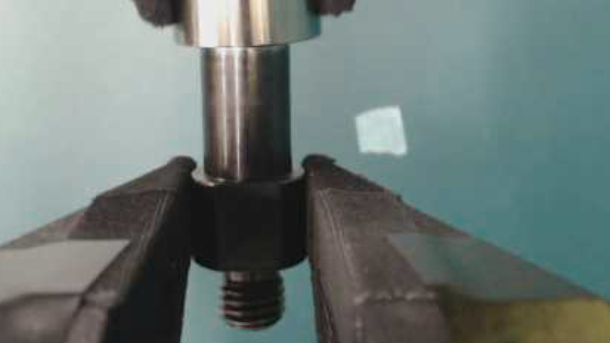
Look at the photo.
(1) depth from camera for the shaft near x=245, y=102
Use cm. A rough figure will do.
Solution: 15 cm
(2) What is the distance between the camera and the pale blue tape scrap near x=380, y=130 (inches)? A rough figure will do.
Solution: 9 in
